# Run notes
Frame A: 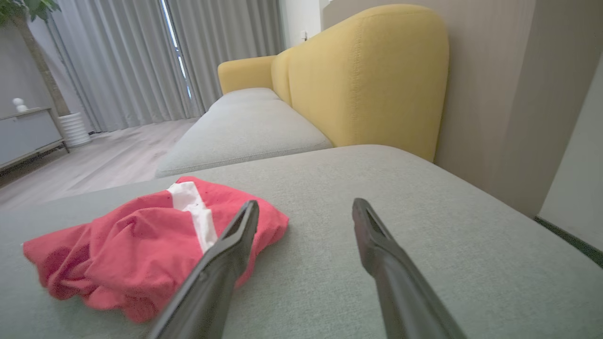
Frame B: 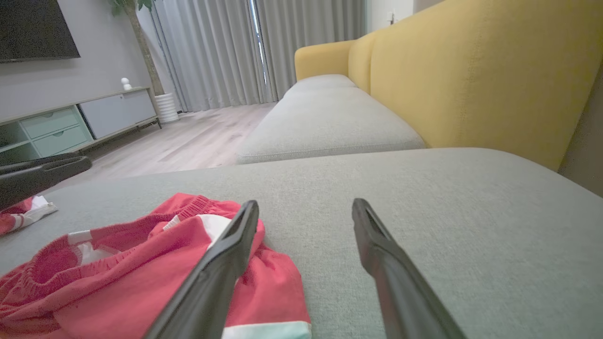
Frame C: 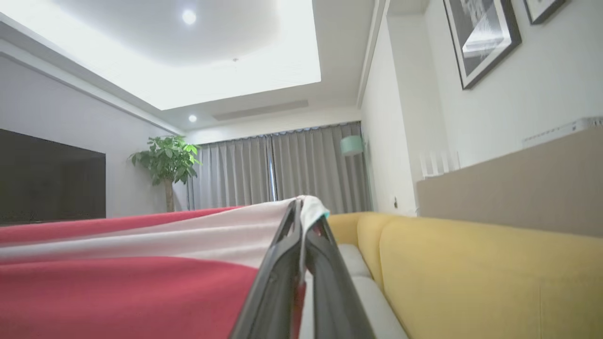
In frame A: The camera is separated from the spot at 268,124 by 0.860 m.
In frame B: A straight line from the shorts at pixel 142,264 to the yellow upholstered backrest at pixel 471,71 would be 0.670 m long.
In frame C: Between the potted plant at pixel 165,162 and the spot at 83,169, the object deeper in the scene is the potted plant at pixel 165,162.
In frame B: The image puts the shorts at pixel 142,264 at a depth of 0.195 m.
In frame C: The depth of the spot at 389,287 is 1.186 m.
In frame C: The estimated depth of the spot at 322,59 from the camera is 2.510 m.
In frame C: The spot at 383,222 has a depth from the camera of 1.458 m.
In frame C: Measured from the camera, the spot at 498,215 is 0.786 m away.
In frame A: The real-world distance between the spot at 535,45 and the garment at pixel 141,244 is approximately 0.778 m.
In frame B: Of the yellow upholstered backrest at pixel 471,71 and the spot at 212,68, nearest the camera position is the yellow upholstered backrest at pixel 471,71.
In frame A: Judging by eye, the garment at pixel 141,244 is 0.201 m from the camera.
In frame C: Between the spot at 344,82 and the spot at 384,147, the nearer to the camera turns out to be the spot at 384,147.
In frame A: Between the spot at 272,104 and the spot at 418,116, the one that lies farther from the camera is the spot at 272,104.
